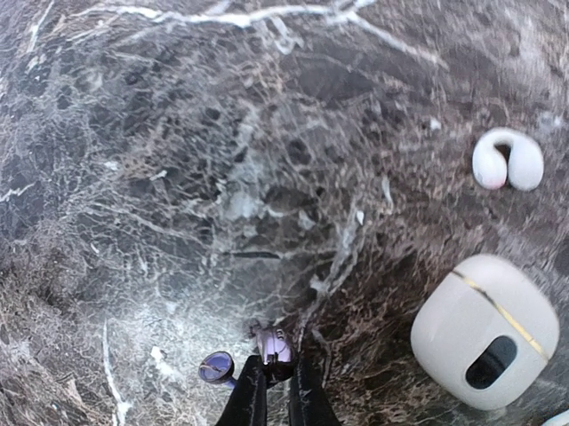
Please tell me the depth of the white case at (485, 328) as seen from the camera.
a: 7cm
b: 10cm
a
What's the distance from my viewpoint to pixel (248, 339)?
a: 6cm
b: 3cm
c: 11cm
c
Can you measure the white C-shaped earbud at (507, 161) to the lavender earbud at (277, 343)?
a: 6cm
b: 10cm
b
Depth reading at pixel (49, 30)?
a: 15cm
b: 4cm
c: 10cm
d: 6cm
a
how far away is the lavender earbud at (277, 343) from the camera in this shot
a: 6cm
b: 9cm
b
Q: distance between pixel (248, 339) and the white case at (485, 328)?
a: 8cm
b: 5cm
a
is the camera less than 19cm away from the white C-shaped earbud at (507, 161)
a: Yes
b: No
a
